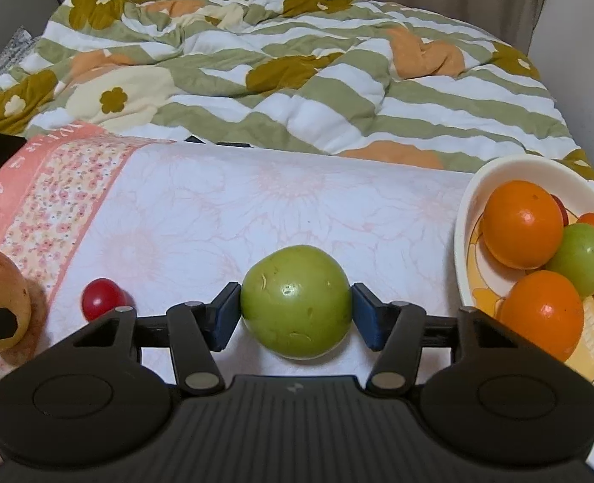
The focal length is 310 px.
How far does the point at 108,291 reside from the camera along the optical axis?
6.43 inches

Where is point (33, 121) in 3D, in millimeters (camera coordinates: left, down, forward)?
(705, -301, 582)

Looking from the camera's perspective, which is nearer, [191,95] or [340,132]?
[340,132]

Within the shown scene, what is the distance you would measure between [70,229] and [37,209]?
6.2 cm

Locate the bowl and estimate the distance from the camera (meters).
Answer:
(465, 224), 0.167 meters

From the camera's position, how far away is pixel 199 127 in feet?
1.702

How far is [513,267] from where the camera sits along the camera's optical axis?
0.166 meters

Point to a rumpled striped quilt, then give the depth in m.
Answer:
[289,71], 0.569 m

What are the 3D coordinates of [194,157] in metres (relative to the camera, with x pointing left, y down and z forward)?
(0.084, -0.068, 0.244)

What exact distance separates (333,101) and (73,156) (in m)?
0.399

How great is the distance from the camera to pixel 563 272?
0.152m

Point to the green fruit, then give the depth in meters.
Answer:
(296, 301), 0.124 meters

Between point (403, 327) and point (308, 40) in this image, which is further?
point (308, 40)

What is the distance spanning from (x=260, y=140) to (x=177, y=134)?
171 millimetres

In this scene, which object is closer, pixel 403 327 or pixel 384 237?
pixel 403 327

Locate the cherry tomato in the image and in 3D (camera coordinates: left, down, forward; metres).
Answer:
[97, 299], at (0.117, 0.037, 0.159)

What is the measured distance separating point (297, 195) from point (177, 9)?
0.918m

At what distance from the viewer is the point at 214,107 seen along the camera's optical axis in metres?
0.558

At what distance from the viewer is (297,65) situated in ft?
1.887

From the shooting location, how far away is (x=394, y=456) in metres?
0.039

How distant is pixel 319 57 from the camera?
63.6cm
